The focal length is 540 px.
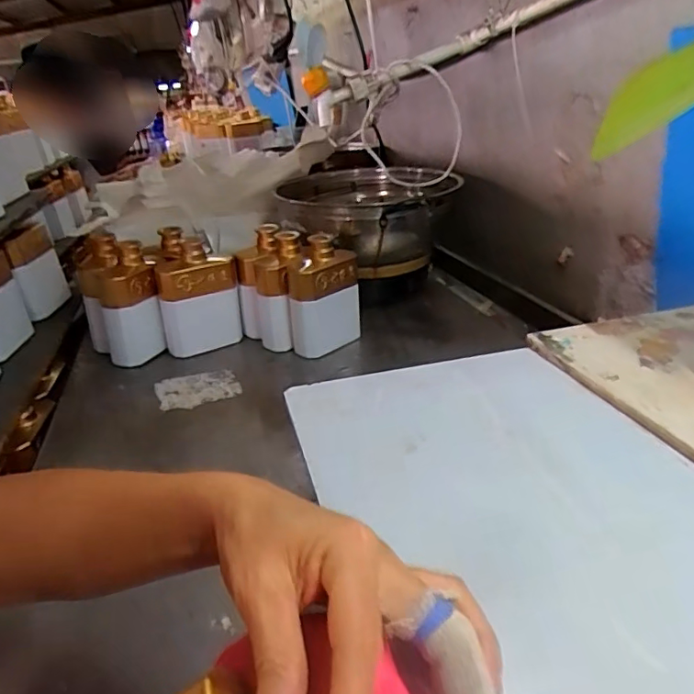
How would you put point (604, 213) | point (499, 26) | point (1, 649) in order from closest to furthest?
1. point (1, 649)
2. point (604, 213)
3. point (499, 26)

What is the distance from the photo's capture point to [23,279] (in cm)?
87.0

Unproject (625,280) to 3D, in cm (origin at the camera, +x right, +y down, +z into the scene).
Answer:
(34.7, -8.3, 67.0)

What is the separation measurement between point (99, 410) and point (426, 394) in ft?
1.536

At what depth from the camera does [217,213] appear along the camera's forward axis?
3.441 ft

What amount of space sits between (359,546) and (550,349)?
0.337 meters

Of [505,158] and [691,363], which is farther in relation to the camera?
[505,158]

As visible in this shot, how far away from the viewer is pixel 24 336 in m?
0.837

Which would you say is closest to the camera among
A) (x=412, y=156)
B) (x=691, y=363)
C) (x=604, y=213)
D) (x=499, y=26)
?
(x=691, y=363)

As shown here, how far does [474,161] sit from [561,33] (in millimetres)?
251

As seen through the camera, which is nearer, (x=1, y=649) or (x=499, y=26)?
(x=1, y=649)

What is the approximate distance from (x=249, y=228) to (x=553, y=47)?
61.5 centimetres

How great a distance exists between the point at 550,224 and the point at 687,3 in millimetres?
339

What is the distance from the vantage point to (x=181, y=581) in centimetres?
40.4

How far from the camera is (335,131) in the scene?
5.274 feet

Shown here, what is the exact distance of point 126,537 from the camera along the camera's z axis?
0.289 meters

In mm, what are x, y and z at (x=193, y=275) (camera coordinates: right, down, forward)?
(-222, -103, 778)

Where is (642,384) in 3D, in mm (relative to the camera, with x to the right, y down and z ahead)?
(235, 30, 429)

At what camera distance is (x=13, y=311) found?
827 millimetres

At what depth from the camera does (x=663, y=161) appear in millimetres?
532

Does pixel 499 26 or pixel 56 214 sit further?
pixel 56 214

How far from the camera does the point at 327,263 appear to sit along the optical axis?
76.1 cm

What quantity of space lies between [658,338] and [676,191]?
0.531ft
